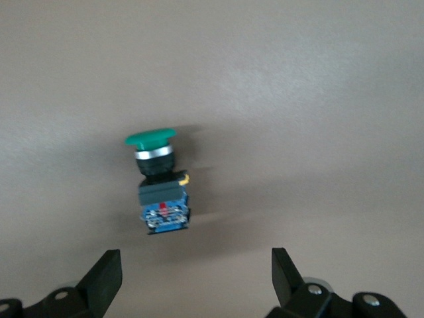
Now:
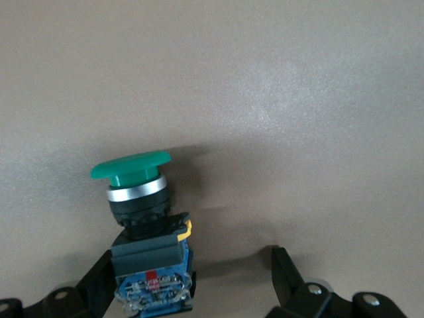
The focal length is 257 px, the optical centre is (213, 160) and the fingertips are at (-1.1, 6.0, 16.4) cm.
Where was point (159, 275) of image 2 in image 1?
[167, 205]
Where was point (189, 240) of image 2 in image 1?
[186, 188]
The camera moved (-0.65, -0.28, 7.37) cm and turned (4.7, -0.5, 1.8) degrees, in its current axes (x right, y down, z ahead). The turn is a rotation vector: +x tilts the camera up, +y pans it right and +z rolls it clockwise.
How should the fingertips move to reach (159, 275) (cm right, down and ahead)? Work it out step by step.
In image 1: (167, 205)
Lens distortion: small
Corrected for the turn = (167, 205) rotated by (-4.7, 0.5, -1.8) degrees = (170, 228)
Disparity in y = 228 - 275 = -47 px
Pixels from centre = 228 - 160 = 68 px
Depth = (focal length * move down - pixels from centre * move ahead) / disparity = (257 * (-0.28) - 68 * 7.37) / (-47) = (-71.96 - 501.16) / (-47) = -573.12 / (-47) = 12.2 cm
Right of the camera = (x - centre x) * depth / focal length = (159 - 213) * 12.2 / 257 = -2.6 cm
Down from the camera = (y - centre y) * depth / focal length = (275 - 160) * 12.2 / 257 = 5.5 cm
Offset = (right, down, depth) - fingertips = (-2.6, 5.5, 12.2) - (-1.1, 6.0, 16.4) = (-1.5, -0.5, -4.2) cm
Would closing now pinch that exact spot? maybe
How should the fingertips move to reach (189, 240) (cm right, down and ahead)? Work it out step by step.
In image 1: (186, 188)
Lens distortion: small
Corrected for the turn = (186, 188) rotated by (-4.7, 0.5, -1.8) degrees = (189, 210)
Disparity in y = 210 - 240 = -30 px
Pixels from centre = 210 - 160 = 50 px
Depth = (focal length * move down - pixels from centre * move ahead) / disparity = (257 * (-0.28) - 50 * 7.37) / (-30) = (-71.96 - 368.5) / (-30) = -440.46 / (-30) = 14.7 cm
Right of the camera = (x - centre x) * depth / focal length = (189 - 213) * 14.7 / 257 = -1.4 cm
Down from the camera = (y - centre y) * depth / focal length = (240 - 160) * 14.7 / 257 = 4.6 cm
Offset = (right, down, depth) - fingertips = (-1.4, 4.6, 14.7) - (-1.1, 6.0, 16.4) = (-0.3, -1.4, -1.7) cm
Would closing now pinch that exact spot? maybe
